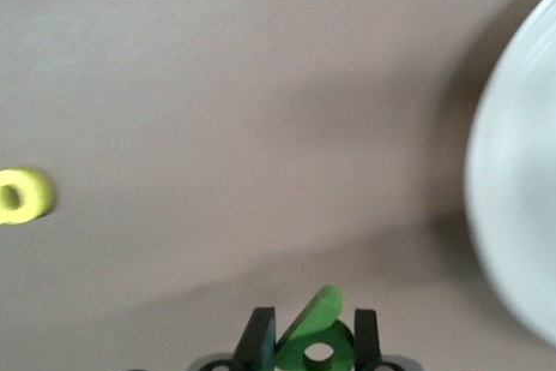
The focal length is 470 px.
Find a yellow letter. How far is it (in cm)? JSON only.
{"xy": [12, 196], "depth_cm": 20.6}
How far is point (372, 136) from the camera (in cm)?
21.0
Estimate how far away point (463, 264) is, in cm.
22.8
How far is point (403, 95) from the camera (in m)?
0.207
